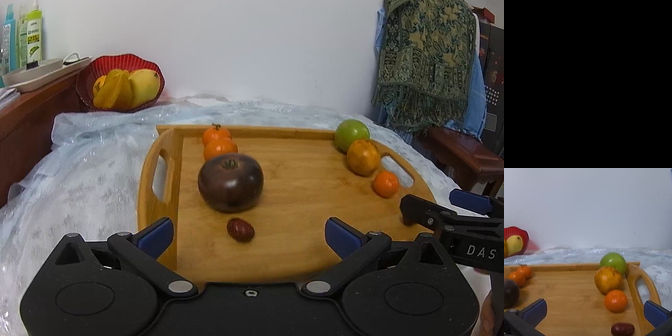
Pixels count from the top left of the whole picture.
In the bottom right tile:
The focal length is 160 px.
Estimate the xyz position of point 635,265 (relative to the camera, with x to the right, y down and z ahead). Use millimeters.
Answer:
(106, 30, 337)

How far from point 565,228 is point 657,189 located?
46.0 centimetres

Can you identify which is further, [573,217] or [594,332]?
[573,217]

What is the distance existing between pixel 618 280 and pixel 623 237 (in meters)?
0.47

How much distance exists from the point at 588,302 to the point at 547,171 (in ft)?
2.06

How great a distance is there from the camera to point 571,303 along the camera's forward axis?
26.3 cm

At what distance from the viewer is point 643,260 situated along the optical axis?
0.47 meters

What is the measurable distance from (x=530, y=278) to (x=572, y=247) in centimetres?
39.0

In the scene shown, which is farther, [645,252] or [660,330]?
[645,252]

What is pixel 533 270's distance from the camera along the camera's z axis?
0.40 metres

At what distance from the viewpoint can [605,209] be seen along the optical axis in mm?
676

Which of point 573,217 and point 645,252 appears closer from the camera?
point 645,252

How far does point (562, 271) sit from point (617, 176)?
49.2cm

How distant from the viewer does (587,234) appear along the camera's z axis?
71.5 centimetres

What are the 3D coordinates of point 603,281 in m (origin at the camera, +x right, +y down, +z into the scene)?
(0.027, 0.050, 0.266)

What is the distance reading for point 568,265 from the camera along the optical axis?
1.274 feet

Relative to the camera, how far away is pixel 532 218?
713 mm

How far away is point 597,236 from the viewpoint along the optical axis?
714 mm

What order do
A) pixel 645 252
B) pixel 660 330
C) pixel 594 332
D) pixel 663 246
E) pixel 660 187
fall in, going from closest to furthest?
pixel 660 330 < pixel 594 332 < pixel 645 252 < pixel 660 187 < pixel 663 246

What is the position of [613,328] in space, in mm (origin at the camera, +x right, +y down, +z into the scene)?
(32, 98, 183)

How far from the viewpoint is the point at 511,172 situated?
2.132 ft

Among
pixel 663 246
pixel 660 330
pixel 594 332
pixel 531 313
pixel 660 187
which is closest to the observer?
pixel 660 330

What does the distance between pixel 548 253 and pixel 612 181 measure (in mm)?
413
